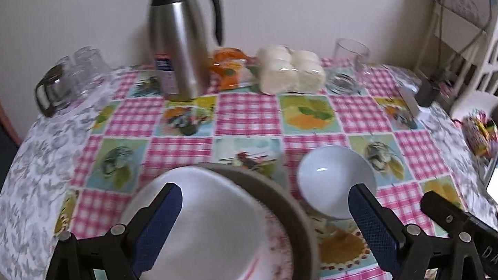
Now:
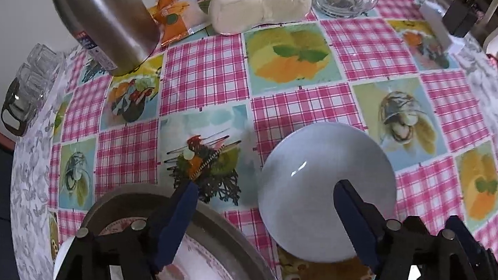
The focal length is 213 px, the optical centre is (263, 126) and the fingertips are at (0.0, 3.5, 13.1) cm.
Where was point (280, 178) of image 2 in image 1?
[303, 180]
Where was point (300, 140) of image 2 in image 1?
[320, 157]
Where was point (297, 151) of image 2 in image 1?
[317, 164]
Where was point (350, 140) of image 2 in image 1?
[353, 161]
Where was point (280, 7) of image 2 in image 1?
[305, 81]
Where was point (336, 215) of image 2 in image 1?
[348, 211]
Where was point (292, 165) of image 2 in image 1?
[312, 173]
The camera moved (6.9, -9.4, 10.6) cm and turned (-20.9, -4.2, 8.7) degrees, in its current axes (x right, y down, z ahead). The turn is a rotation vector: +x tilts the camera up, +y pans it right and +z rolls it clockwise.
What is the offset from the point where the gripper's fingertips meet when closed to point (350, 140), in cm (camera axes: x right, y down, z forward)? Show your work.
In image 1: (353, 161)
Lens distortion: small
Corrected for the turn = (353, 161) rotated by (20.9, 4.2, -8.7) degrees = (373, 66)
Parallax in y = 66 - 140 = -74 px
Pixels from centre = 66 - 126 = -60 px
Depth = (focal length * move down - pixels from centre * move ahead) / parallax = (213 * (-9.4) - (-60) * 10.6) / (-74) = (-2002.2 - (-636)) / (-74) = -1366.2 / (-74) = 18.5 cm
Right of the camera ≈ 7.9 cm
Down from the camera ≈ 1.3 cm
From the fingertips = (right, down, depth) - fingertips = (7.9, 1.3, 18.5) - (0.0, 3.5, 13.1) = (7.9, -2.2, 5.4) cm
Between the fingers? no
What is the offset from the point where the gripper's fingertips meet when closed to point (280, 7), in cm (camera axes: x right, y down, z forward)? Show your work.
In image 1: (305, 81)
Lens distortion: large, but it has little effect on this depth
Corrected for the turn = (305, 81) rotated by (20.9, 4.2, -8.7) degrees = (315, -22)
Parallax in x = 315 - 280 = 35 px
Pixels from centre = 315 - 263 = 52 px
Depth = (focal length * move right - pixels from centre * move ahead) / parallax = (213 * 6.9 - 52 * 10.6) / 35 = (1469.7 - 551.2) / 35 = 918.5 / 35 = 26.2 cm
Right of the camera ≈ 2.4 cm
Down from the camera ≈ -16.5 cm
From the fingertips = (right, down, depth) - fingertips = (2.4, -16.5, 26.2) - (0.0, 3.5, 13.1) = (2.4, -20.0, 13.1) cm
Between the fingers? no
